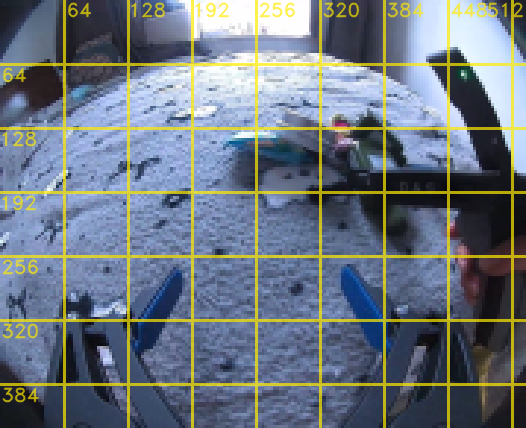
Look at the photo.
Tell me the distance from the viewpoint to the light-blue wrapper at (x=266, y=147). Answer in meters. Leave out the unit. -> 0.20
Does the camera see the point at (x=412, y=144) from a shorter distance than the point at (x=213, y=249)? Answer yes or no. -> no
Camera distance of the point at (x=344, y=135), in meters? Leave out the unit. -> 0.22
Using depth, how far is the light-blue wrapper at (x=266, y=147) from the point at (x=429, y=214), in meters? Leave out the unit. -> 0.19
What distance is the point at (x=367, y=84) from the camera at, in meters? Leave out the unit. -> 0.49
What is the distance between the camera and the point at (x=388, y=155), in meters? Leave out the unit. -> 0.19
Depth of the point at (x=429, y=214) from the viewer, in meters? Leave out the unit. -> 0.16
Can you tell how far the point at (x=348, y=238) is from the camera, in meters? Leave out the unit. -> 0.15
